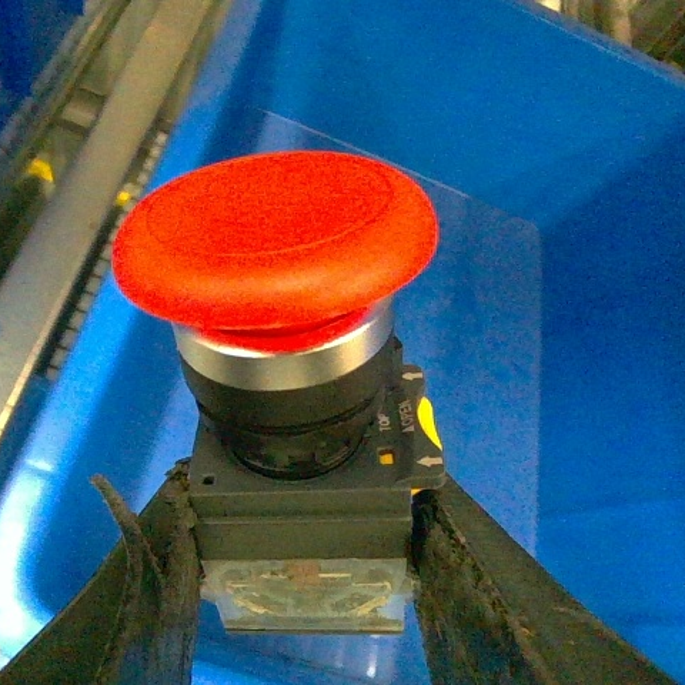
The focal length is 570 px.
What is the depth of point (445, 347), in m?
0.435
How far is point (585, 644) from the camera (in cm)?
6.0
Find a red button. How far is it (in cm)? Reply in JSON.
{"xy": [259, 250], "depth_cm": 6.4}
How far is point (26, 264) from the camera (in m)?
0.367
